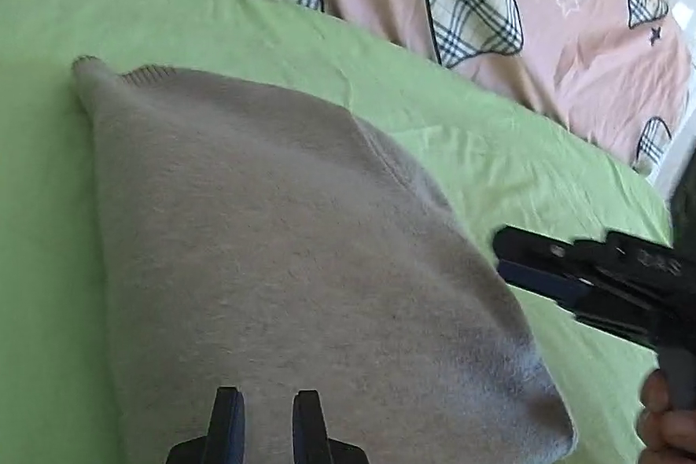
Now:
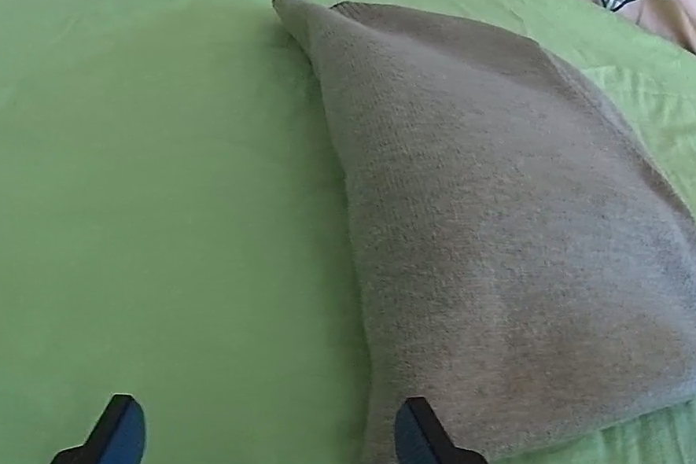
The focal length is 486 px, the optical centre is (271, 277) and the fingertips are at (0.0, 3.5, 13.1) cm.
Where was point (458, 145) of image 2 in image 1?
[220, 251]
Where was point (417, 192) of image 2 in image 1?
[166, 312]
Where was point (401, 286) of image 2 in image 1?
[147, 419]
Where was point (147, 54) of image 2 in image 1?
out of view
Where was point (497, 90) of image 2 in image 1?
[286, 176]
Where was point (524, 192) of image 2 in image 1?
[297, 298]
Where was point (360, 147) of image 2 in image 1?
[115, 257]
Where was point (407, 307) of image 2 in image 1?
[153, 443]
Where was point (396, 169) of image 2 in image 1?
[145, 286]
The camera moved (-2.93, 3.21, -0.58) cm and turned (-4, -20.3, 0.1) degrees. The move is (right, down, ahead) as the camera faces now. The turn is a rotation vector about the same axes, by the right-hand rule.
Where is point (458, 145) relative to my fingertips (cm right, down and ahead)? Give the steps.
Match in image 1: (220, 251)
Lens distortion: too large to triangulate
Depth ≈ 18.9 cm
Right of the camera ≈ 7.9 cm
Down from the camera ≈ -5.6 cm
From the fingertips = (right, down, depth) − fingertips = (7.9, -5.6, 18.9) − (0.0, 3.5, 13.1) = (7.9, -9.1, 5.8) cm
Between the fingers? no
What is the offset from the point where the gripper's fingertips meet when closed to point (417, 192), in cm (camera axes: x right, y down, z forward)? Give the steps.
Match in image 1: (166, 312)
Lens distortion: small
With the camera's turn undone = (166, 312) rotated by (4, 20.3, -0.1) degrees = (340, 277)
Shift in y = 277 − 192 = 85 px
Pixels from centre = 277 − 277 = 0 px
Depth = (focal length × move down − pixels from centre × move ahead) ÷ shift = (486 × 3.21 − 0 × (-0.58)) ÷ 85 = (1560.06 − 0) ÷ 85 = 1560.06 ÷ 85 = 18.4 cm
Right of the camera ≈ 5.8 cm
Down from the camera ≈ -3.4 cm
From the fingertips = (right, down, depth) − fingertips = (5.8, -3.4, 18.4) − (0.0, 3.5, 13.1) = (5.8, -6.9, 5.3) cm
Between the fingers? no
